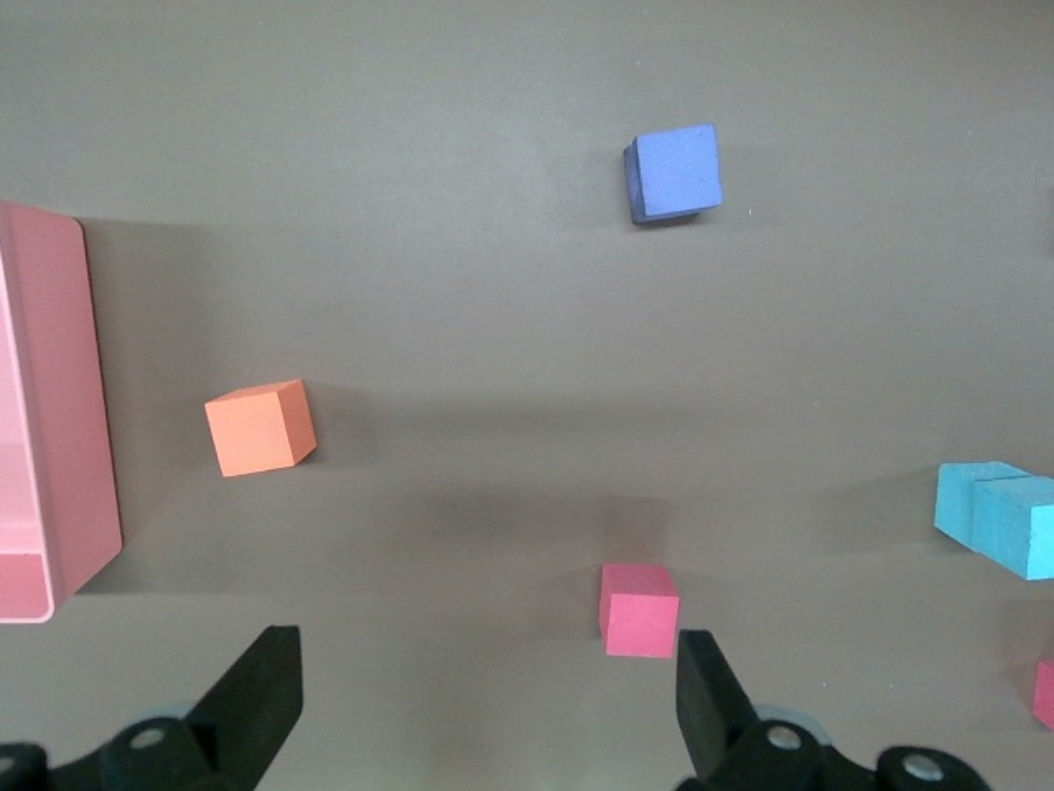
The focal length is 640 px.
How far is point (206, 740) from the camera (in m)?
0.113
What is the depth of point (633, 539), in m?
0.595
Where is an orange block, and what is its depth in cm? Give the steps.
Position in the image: (261, 427)
Edge pixels: (213, 439), (310, 418)
Size in the image = sqrt((310 - 213)^2 + (439 - 418)^2) = 99 px
True size: about 7.8 cm
Depth = focal length * true size / size in the image = 640 * 7.8 / 99 = 50.4 cm
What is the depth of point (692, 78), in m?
0.515
